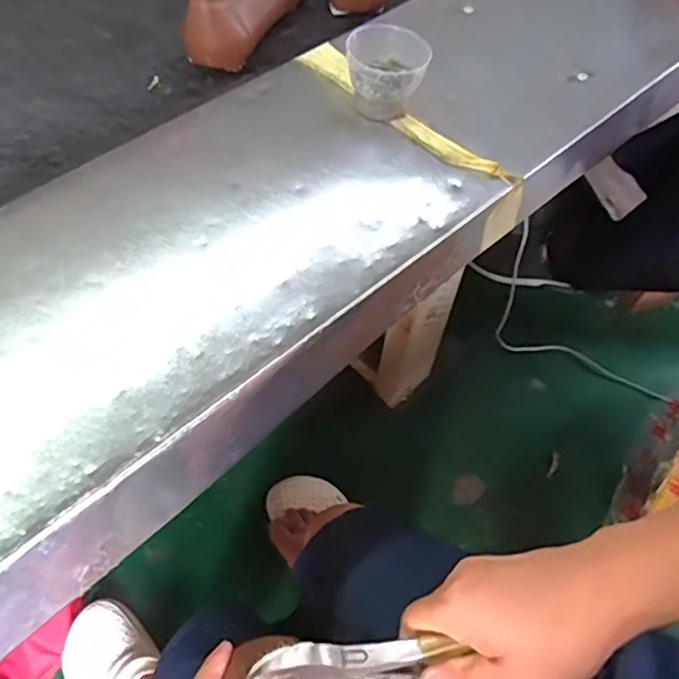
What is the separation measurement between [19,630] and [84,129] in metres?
0.393

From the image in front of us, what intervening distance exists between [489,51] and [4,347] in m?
0.482

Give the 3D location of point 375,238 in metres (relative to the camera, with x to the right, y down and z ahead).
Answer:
(0.025, -0.071, 0.458)

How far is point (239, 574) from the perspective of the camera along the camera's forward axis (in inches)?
39.22

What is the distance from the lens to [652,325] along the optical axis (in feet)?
3.971

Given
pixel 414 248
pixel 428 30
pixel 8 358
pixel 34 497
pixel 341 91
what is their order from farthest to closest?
pixel 428 30 > pixel 341 91 > pixel 414 248 > pixel 8 358 > pixel 34 497

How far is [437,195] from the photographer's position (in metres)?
0.480

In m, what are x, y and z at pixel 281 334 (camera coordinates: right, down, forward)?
(-0.036, -0.003, 0.414)

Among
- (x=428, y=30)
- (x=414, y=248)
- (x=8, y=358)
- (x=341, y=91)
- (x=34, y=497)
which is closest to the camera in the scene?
(x=34, y=497)

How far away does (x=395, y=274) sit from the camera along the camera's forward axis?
1.456 feet

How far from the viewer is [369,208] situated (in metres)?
0.471

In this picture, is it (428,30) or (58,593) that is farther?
(428,30)

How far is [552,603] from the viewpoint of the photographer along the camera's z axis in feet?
1.112

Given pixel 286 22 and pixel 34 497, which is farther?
pixel 286 22

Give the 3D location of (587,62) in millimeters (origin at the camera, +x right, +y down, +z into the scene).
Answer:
(216, -240, 571)

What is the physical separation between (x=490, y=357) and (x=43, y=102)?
817 millimetres

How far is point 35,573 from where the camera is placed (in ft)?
1.124

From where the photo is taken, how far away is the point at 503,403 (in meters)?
1.154

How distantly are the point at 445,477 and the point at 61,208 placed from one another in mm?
846

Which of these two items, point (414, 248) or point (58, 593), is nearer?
point (58, 593)

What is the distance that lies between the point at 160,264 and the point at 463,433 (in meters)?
0.826

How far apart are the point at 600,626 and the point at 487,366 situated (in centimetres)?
83.8

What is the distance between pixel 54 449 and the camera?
0.370 meters
